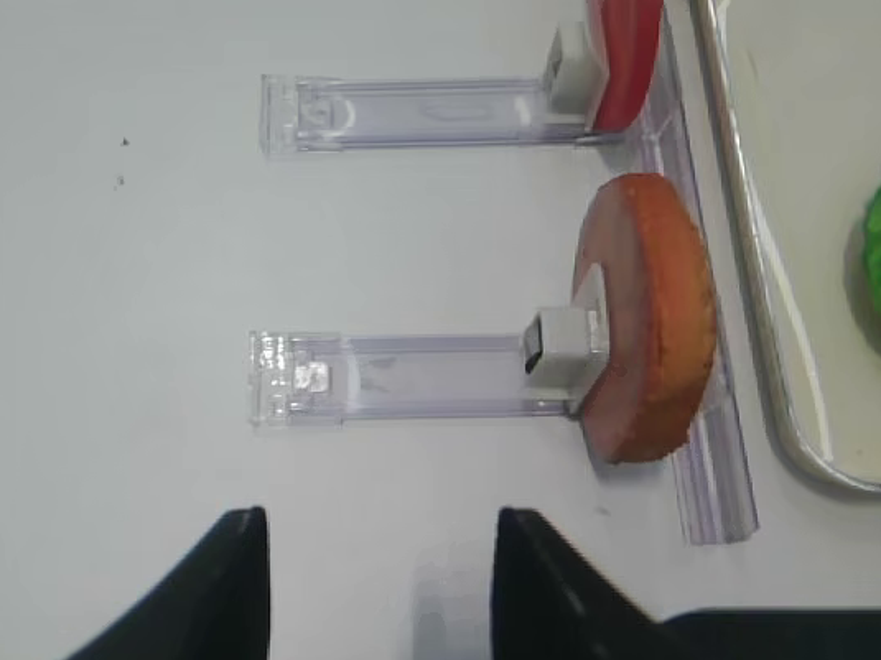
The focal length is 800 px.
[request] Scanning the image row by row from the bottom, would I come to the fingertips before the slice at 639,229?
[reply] Yes
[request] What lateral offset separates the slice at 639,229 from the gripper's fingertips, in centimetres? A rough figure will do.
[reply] Right 8 centimetres
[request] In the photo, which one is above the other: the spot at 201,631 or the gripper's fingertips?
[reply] The gripper's fingertips
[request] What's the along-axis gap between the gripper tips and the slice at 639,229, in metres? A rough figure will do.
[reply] 0.13 metres
